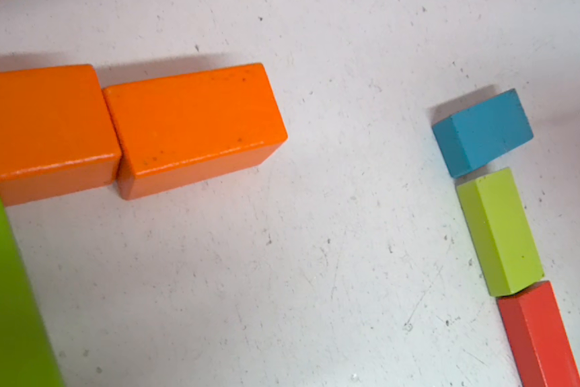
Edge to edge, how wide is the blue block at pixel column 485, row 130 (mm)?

28 mm

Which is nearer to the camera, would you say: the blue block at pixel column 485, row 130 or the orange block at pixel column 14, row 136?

the orange block

